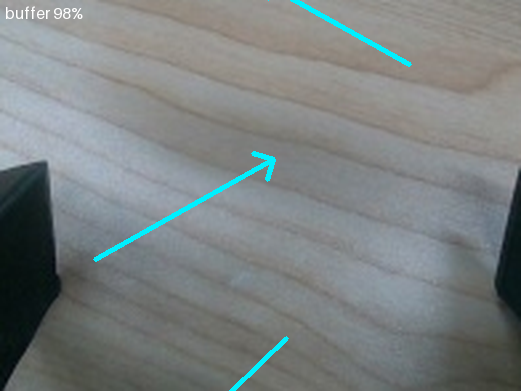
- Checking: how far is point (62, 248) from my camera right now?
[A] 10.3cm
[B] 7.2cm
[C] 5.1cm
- [A] 10.3cm
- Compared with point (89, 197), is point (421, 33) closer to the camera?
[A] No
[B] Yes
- [A] No
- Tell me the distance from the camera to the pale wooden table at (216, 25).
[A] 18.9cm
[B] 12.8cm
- [B] 12.8cm
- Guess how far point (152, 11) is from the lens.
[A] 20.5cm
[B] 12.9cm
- [B] 12.9cm
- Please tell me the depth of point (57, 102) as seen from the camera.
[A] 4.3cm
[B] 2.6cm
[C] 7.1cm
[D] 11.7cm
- [D] 11.7cm
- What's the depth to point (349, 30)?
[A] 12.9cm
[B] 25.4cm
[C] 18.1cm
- [A] 12.9cm
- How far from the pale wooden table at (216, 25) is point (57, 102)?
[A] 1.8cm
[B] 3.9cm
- [B] 3.9cm
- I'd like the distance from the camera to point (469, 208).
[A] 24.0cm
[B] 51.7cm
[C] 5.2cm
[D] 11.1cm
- [D] 11.1cm
